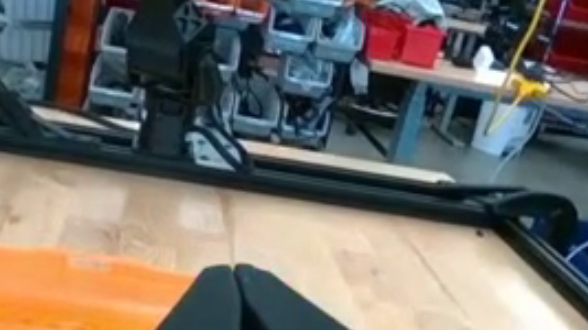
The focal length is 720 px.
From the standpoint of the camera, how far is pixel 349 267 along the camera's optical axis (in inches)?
24.35

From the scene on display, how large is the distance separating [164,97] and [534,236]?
0.395 metres

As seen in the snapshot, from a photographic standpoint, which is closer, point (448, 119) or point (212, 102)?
point (212, 102)

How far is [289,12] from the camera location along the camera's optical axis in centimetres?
227.3

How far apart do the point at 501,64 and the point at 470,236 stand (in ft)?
6.650

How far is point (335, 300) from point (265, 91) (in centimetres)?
186.5

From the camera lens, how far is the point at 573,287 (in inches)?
26.26

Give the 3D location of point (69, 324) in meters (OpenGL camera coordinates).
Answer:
(-0.140, -0.100, -0.425)

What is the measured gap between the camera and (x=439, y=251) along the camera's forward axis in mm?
698

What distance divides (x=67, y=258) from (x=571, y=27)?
12.406ft

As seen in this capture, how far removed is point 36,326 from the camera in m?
0.413

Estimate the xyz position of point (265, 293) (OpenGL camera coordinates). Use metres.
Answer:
(-0.004, -0.017, -0.093)

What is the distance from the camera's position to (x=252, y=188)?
0.734 m

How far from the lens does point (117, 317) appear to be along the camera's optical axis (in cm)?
44.4

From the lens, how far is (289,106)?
2402mm

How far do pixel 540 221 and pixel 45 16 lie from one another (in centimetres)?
228.9

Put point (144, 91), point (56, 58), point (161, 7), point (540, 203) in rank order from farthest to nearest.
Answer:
point (56, 58), point (540, 203), point (144, 91), point (161, 7)

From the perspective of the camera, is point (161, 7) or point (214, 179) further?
point (214, 179)

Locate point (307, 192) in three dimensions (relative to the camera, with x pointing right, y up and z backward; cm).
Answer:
(1.0, -2.9, -74.9)

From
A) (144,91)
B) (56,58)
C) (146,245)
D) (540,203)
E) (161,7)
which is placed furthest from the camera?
(56,58)

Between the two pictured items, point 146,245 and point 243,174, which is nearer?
point 146,245

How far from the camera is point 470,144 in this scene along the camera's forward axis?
3911mm

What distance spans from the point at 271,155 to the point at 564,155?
3815mm
